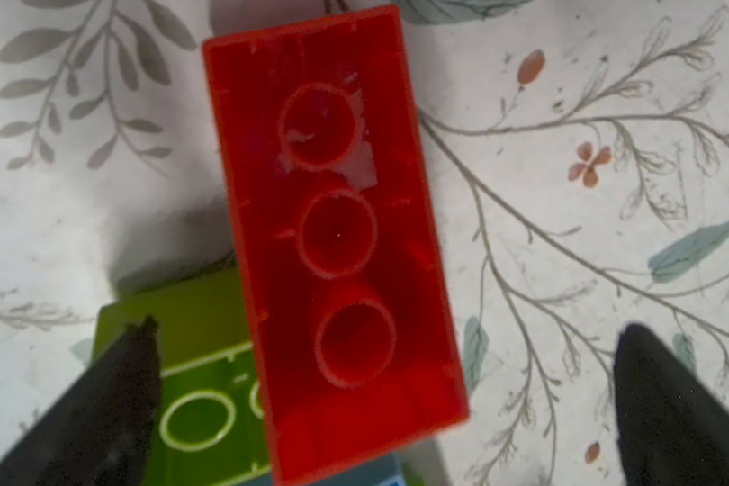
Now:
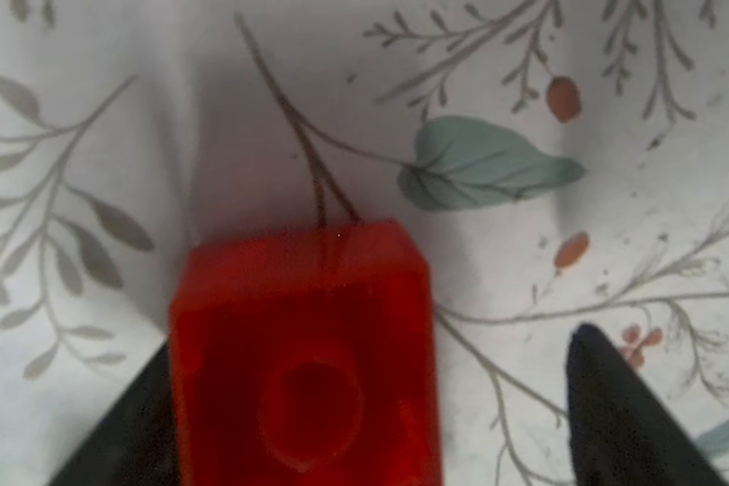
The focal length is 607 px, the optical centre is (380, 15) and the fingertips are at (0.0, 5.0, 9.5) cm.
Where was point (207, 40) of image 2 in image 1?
out of view
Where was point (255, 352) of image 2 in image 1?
[277, 86]
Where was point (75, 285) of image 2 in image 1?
[132, 79]
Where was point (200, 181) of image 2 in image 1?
out of view
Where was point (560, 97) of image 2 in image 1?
out of view
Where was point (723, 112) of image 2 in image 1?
out of view
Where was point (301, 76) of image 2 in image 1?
out of view
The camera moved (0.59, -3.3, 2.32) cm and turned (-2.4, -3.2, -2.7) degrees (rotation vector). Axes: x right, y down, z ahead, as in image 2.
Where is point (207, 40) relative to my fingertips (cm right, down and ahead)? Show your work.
In image 1: out of view, so can't triangulate
Estimated depth ≈ 8.1 cm
Right of the camera = (x - centre x) · depth / focal length = (207 - 380) · 8.1 / 607 = -2.3 cm
Down from the camera = (y - centre y) · depth / focal length = (40 - 15) · 8.1 / 607 = 0.3 cm
Offset = (right, down, depth) - fingertips = (-2.3, 0.3, 8.1) - (0.0, 5.0, 9.5) = (-2.3, -4.7, -1.4) cm
Would the fingertips close on that exact spot? no
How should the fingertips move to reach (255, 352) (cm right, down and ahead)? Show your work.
In image 1: (277, 86)
Lens distortion: small
Without the rotation = (277, 86) rotated by (2.4, 3.2, 2.7) degrees = (309, 56)
Parallax in y = 56 - 352 = -296 px
Pixels from centre = 56 - 15 = 41 px
Depth = (focal length · move down - pixels from centre · move ahead) / parallax = (607 · (-3.3) - 41 · 2.32) / (-296) = (-2003.1 - 95.12) / (-296) = -2098.22 / (-296) = 7.1 cm
Right of the camera ≈ -1.5 cm
Down from the camera ≈ 3.7 cm
Offset = (right, down, depth) - fingertips = (-1.5, 3.7, 7.1) - (0.0, 5.0, 9.5) = (-1.5, -1.3, -2.4) cm
Would the fingertips close on that exact spot? no
